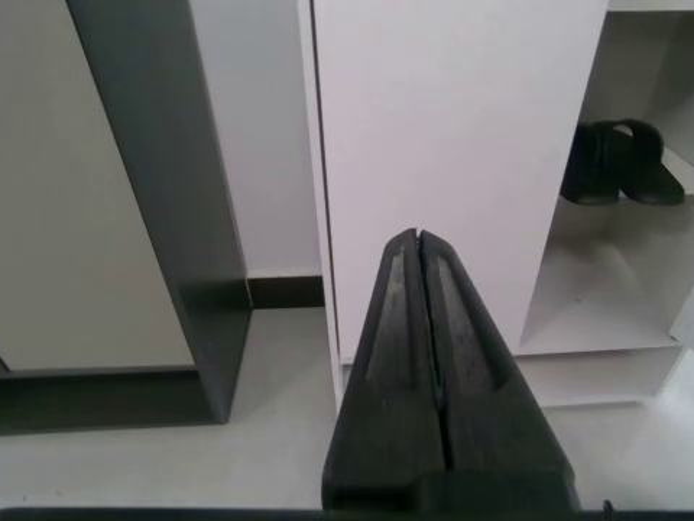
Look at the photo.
[request] How far away does the floor at pixel (281,391) sit from the point where this was shot in meters? Just the number.
[reply] 0.77
[request] Estimate, in the real 3D scene, the distance from point (389,187) to point (65,307). (Unit: meters) Just the number.
[reply] 0.40
[request] What's nearer the camera in this picture, point (451,73) or point (217,362)?
[reply] point (451,73)
[request] Depth of point (153,466) from the viewer in meters? Just the number.
[reply] 0.67
